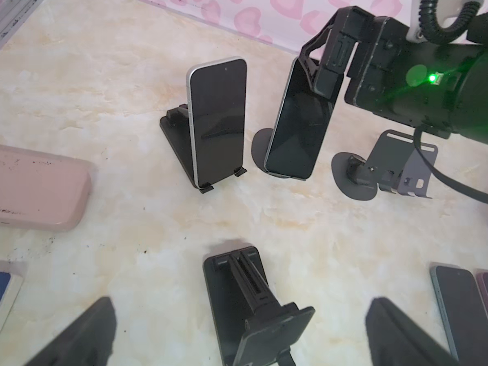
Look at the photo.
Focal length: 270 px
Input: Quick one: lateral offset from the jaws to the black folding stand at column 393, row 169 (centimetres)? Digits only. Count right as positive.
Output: 23
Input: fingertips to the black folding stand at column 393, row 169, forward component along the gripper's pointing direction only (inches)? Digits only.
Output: 11
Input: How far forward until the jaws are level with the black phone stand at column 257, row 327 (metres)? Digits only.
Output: 0.08
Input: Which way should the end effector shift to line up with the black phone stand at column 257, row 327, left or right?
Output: right
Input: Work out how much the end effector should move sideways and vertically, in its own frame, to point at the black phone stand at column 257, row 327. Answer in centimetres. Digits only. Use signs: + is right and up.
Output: [2, -12]
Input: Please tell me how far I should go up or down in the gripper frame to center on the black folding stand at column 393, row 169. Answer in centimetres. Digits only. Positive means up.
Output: -10
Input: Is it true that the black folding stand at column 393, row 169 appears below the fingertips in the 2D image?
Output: no
